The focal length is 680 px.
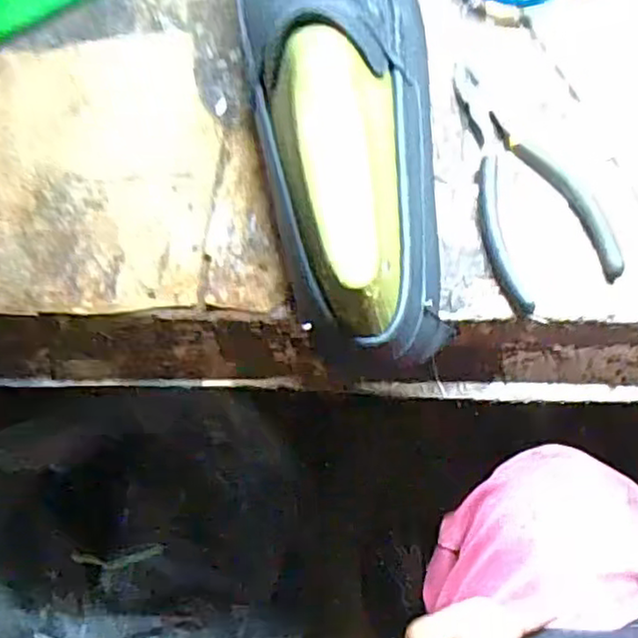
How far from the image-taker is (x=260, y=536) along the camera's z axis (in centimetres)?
80.1

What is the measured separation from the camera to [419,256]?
1.159 feet

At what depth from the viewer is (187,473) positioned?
82.0 centimetres

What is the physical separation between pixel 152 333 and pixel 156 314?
2.4cm

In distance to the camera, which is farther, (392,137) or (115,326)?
(115,326)

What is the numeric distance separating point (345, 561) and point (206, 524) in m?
0.18

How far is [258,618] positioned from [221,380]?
459 mm

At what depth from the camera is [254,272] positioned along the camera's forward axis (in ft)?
1.39

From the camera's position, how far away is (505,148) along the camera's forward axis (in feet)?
1.36

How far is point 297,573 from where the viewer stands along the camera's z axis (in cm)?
79.8

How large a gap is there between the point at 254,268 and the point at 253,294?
0.052 feet

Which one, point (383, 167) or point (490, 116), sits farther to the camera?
point (490, 116)

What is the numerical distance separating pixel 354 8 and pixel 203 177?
13.2 centimetres

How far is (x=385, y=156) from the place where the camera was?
0.36 meters

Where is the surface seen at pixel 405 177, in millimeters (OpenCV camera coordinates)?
(46, -66, 360)

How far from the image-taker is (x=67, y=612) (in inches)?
33.29

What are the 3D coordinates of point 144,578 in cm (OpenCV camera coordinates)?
(-21.3, 32.7, 83.1)

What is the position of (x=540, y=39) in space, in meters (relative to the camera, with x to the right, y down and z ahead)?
(0.137, -0.162, 0.439)

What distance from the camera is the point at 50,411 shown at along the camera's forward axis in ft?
2.65

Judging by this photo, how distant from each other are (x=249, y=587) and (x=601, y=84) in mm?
647
